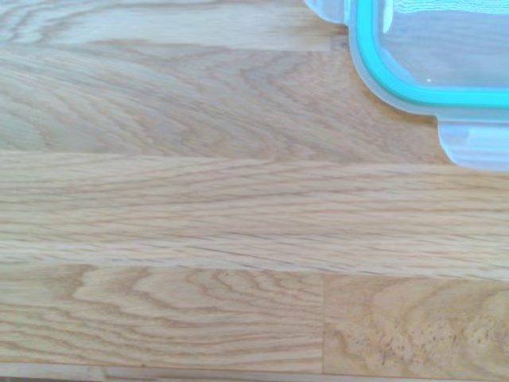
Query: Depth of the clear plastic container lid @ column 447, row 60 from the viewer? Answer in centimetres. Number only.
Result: 21.8
